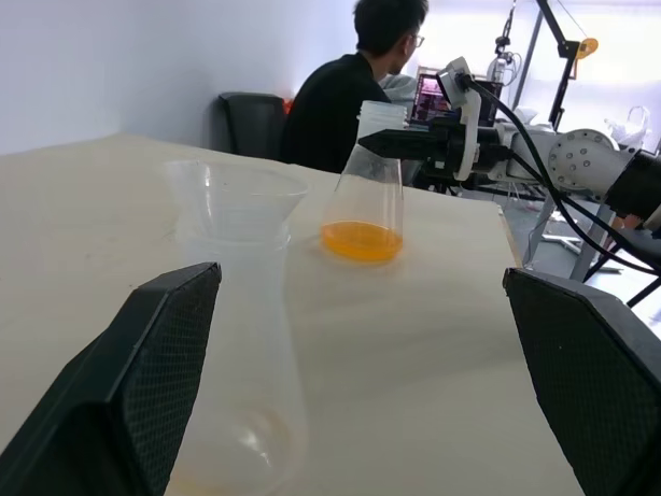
1. I'd like the distance from the camera to the spot at pixel (x=618, y=155).
a) 14.5in
b) 8.7in
a
2. Say the depth of the spot at pixel (x=178, y=365).
a) 1.7in
b) 2.9in
c) 1.0in
d) 4.9in
b
3. I'm trying to figure out if the spot at pixel (x=475, y=140) or the spot at pixel (x=160, y=292) is closer to the camera. Which?
a) the spot at pixel (x=160, y=292)
b) the spot at pixel (x=475, y=140)
a
4. For my depth test, please say which of the spot at pixel (x=425, y=151) and the spot at pixel (x=542, y=281) is the farther object.
a) the spot at pixel (x=542, y=281)
b) the spot at pixel (x=425, y=151)
b
5. How far back from the lens is the spot at pixel (x=543, y=291)?
a) 2.1in
b) 3.3in
b
6. How far is it from the spot at pixel (x=475, y=140) over to the spot at pixel (x=618, y=155)?
a) 11.4in
b) 5.0in
c) 7.5in
b
